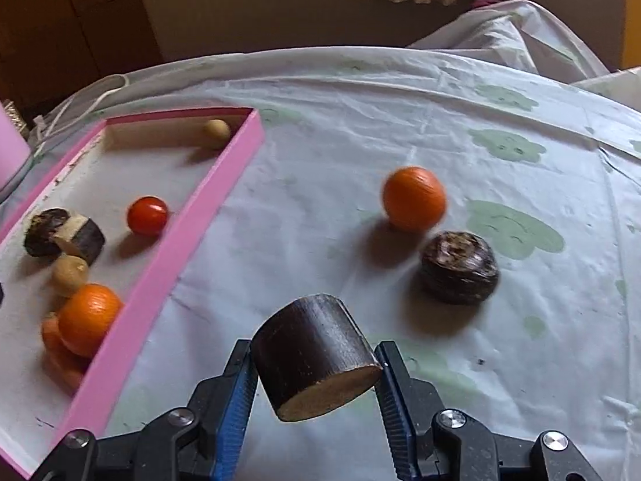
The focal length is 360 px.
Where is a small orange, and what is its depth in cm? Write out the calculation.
Position in the image: (411, 194)
Opposite edges: (400, 168), (428, 229)
Size in pixels = √((428 - 400)² + (229 - 168)²) = 67 px
Real size ≈ 3.7 cm
Distance from the camera = focal length · real size / size in pixels = 360 · 3.7 / 67 = 19.9 cm
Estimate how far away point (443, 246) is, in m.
0.172
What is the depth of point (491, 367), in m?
0.146
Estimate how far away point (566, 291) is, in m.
0.164
